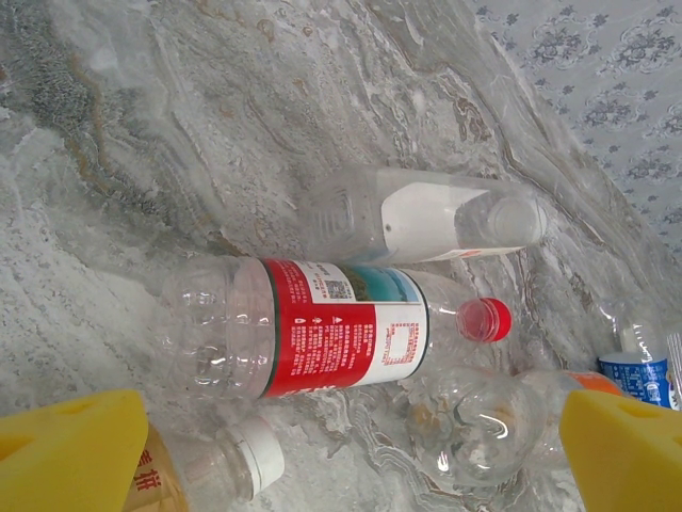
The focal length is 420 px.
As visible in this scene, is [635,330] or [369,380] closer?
[369,380]

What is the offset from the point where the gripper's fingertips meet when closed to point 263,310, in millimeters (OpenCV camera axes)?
(-36, -12, 84)

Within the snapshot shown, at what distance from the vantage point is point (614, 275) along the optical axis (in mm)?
511

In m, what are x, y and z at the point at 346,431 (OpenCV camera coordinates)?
(0.000, 0.106, 0.254)

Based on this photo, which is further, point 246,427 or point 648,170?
point 648,170

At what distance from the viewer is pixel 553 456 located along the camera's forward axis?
0.28m

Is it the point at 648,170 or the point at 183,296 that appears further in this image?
the point at 648,170

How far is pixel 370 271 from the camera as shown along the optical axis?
0.23 metres

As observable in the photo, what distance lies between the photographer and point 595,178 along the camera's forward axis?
53.6cm

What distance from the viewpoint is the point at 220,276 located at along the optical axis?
0.571ft

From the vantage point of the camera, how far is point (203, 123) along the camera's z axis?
0.785 feet

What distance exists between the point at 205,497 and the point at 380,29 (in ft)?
1.14

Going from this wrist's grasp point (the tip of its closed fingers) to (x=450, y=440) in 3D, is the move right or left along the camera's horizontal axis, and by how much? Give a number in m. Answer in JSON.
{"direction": "right", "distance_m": 0.060}

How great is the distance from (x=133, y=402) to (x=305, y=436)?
6.53 inches

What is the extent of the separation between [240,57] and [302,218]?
0.359 ft

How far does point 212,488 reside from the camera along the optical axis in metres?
0.16

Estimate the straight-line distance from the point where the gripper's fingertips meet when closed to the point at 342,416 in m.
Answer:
0.17

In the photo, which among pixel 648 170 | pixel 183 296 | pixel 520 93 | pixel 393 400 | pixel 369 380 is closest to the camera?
pixel 183 296

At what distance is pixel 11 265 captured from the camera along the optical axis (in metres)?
0.18

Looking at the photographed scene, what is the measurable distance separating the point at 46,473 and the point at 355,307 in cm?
14.6

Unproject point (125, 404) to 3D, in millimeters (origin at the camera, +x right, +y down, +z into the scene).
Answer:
(-46, 31, 87)

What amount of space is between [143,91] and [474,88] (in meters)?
0.31

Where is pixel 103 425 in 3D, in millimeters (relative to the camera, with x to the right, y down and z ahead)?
(-46, 32, 79)

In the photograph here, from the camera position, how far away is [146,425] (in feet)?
0.32

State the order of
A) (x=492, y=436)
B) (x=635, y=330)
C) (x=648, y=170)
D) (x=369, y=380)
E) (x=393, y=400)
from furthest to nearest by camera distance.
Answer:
(x=648, y=170)
(x=635, y=330)
(x=393, y=400)
(x=492, y=436)
(x=369, y=380)

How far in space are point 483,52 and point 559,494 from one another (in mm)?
431

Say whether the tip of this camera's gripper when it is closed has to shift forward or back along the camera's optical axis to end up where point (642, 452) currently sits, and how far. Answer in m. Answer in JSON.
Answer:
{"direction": "back", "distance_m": 0.025}
